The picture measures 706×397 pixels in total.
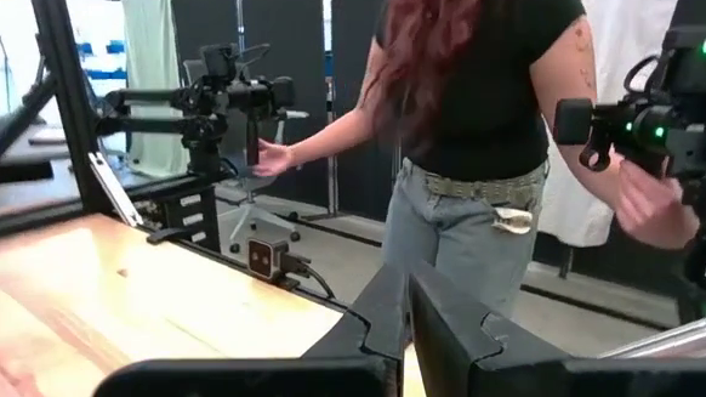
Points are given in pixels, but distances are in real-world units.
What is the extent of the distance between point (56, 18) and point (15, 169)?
43.5 cm

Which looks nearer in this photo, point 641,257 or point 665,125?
point 665,125

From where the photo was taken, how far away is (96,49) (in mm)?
4136

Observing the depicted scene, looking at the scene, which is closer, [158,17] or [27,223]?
[27,223]

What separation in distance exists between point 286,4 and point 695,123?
3.098m

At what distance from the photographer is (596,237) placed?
2074mm

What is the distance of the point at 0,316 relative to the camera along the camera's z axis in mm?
424

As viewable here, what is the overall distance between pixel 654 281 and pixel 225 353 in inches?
93.45

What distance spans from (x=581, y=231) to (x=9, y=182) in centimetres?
237.6

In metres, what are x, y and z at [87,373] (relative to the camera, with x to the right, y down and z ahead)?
(-0.228, 0.150, 0.340)

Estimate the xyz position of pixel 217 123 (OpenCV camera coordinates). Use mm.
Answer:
(-299, -167, 882)

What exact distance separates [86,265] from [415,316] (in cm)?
58.1

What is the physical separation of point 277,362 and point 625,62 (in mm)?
2253

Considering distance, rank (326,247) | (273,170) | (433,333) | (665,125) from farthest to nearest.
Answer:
1. (326,247)
2. (273,170)
3. (665,125)
4. (433,333)

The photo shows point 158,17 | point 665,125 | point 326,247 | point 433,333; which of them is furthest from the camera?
point 158,17

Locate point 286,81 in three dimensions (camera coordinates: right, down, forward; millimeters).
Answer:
(-153, -271, 923)

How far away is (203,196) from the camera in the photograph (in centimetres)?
90.4

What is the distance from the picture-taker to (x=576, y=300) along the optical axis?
1.996 m

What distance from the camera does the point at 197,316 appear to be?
421mm

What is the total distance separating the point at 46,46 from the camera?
0.626 metres

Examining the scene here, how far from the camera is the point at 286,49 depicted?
3135 millimetres

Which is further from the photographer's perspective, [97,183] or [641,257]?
[641,257]

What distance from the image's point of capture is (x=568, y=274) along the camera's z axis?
7.443 ft
